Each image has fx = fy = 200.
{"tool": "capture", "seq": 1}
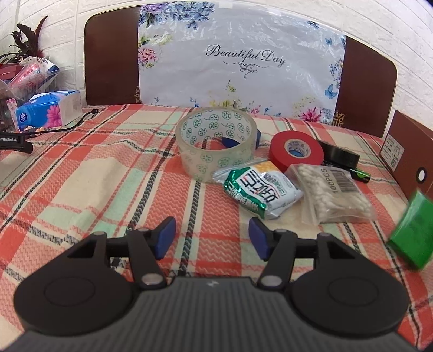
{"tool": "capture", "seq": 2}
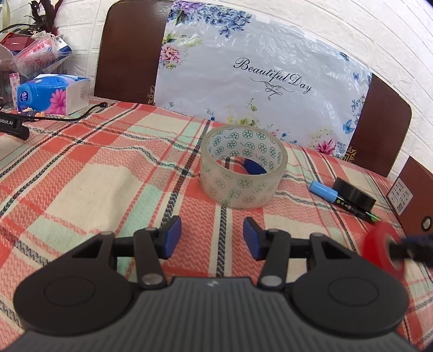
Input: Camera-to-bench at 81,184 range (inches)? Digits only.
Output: 6.2
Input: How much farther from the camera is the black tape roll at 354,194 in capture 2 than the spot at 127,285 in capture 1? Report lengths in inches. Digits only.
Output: 6.5
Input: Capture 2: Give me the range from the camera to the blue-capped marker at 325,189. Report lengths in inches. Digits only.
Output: 9.4
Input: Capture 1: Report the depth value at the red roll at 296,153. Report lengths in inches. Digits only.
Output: 9.1
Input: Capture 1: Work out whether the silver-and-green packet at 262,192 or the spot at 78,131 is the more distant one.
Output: spot at 78,131
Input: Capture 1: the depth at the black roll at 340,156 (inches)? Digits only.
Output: 9.1
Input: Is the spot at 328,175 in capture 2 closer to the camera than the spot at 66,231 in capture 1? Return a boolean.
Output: False
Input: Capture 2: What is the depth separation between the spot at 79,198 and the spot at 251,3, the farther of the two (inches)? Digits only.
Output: 6.0
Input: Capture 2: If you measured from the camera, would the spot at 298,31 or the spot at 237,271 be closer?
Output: spot at 237,271
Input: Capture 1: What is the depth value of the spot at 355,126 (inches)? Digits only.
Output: 16.6
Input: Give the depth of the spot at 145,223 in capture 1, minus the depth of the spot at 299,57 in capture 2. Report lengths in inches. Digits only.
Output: -6.7
